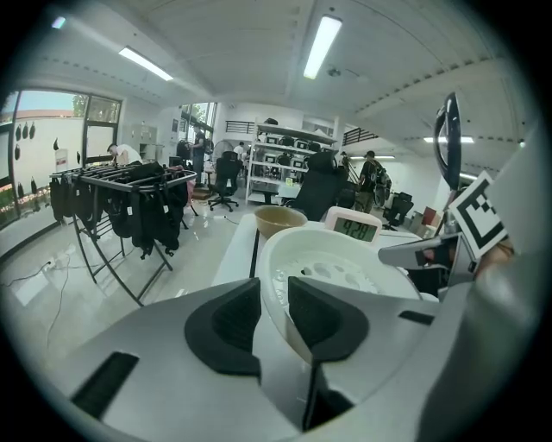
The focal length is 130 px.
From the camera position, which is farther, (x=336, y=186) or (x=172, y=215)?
(x=336, y=186)

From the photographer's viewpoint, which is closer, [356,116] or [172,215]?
[172,215]

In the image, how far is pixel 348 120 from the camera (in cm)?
275.1

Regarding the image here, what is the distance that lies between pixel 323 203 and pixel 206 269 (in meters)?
1.217

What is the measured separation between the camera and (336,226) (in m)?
0.292

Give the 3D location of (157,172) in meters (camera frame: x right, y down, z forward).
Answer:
(-0.570, -0.215, 0.489)

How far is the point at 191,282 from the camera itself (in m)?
0.977

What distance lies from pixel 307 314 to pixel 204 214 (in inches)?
96.00

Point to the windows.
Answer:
(52, 122)

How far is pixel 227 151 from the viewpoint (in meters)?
2.069

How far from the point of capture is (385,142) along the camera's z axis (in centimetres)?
355.2

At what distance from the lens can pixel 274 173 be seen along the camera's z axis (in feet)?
10.570

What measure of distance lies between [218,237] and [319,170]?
4.733 feet

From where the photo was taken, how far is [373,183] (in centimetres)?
226.2

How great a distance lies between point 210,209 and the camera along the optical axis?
7.744 feet

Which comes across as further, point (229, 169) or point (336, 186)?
point (229, 169)

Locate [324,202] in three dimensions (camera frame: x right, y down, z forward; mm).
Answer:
(338, -92, 834)

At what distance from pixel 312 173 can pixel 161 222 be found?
43.02 inches
